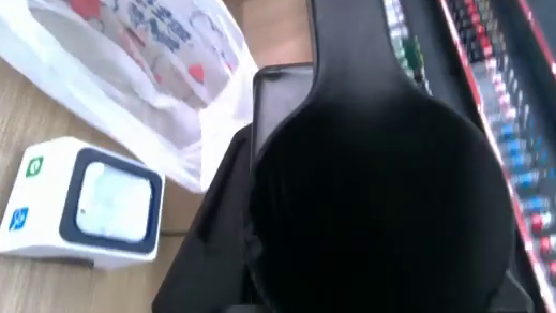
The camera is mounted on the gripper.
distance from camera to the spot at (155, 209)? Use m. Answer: I'd estimate 0.370 m.
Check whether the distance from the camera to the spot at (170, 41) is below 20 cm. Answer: no
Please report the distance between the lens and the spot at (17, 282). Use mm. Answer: It's about 301 mm away.
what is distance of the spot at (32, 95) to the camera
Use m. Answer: Estimated at 0.346 m.
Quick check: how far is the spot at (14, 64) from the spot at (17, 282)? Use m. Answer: approx 0.187 m
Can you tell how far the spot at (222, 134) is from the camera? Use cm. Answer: Estimated at 48.2 cm.
